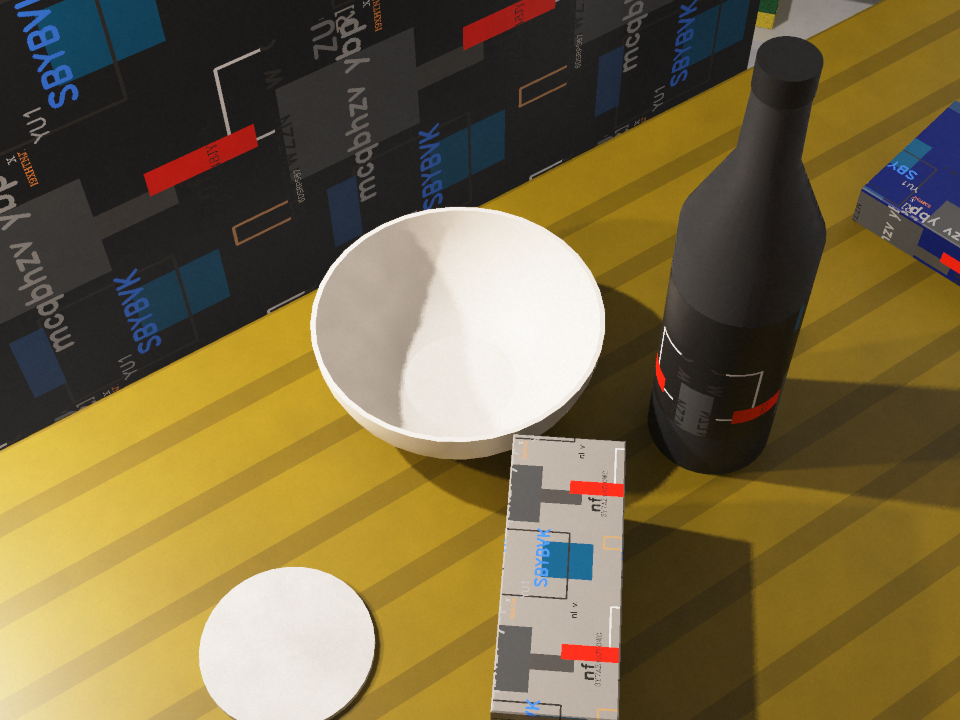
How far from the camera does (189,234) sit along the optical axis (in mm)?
1205

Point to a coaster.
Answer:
(287, 647)

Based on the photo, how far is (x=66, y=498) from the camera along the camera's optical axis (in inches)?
33.27

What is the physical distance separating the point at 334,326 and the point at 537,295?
0.133 meters

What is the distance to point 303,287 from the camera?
53.13 inches

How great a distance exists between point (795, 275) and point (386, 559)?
29.2 centimetres

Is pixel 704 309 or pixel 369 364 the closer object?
pixel 704 309

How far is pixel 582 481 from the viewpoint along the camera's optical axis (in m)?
0.749

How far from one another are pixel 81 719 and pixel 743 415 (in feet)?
1.334

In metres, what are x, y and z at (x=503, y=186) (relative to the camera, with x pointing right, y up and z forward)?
(0.024, 0.178, 1.425)

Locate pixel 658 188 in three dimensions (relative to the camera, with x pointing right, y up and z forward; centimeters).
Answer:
(12.7, 12.2, 98.7)

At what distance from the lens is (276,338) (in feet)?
2.998

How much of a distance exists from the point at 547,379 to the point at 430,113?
475mm

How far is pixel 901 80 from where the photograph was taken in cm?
104.8

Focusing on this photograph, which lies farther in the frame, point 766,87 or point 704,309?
point 704,309

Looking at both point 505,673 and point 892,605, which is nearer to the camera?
point 505,673

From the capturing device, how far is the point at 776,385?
0.789 metres

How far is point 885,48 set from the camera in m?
1.068
